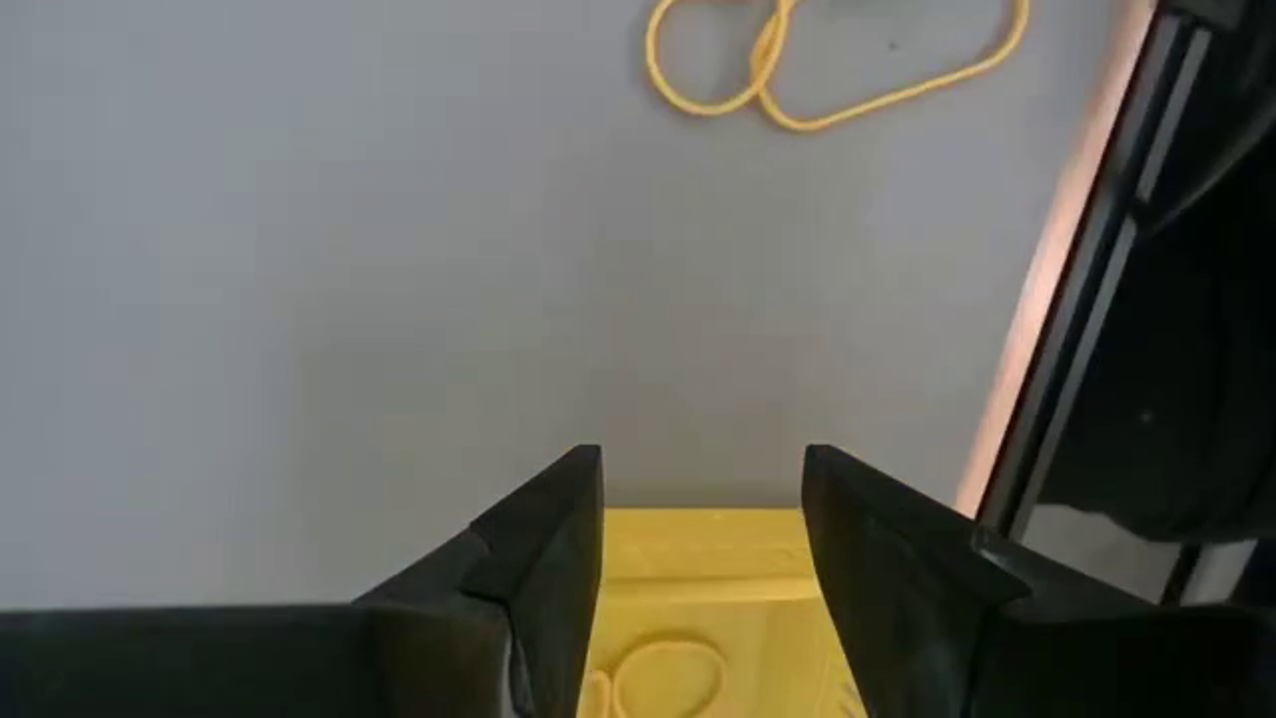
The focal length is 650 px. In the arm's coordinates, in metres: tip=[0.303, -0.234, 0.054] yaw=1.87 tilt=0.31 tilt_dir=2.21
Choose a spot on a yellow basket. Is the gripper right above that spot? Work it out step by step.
Yellow basket: pixel (714, 639)
Going straight down, the gripper lands at: (618, 387)
Offset right in the image ≈ 0.027 m
Offset up in the image ≈ -0.079 m
Image right, in the arm's axes = (cos(yaw), sin(yaw)) = (cos(1.87), sin(1.87)) = (-0.295, 0.956)
Image up, in the arm's axes = (-sin(yaw), cos(yaw)) = (-0.956, -0.295)
Move = offset right × image right + offset up × image up = 0.027 × (-0.295, 0.956) + (-0.079) × (-0.956, -0.295) = (0.068, 0.049) m
New position = tip + move = (0.303, -0.234) + (0.068, 0.049) = (0.371, -0.185) m
Length of the move = √(0.068² + 0.049²) = 0.084 m
Lined up (within 0.02 m)? 0.084 ≥ 0.02, so no
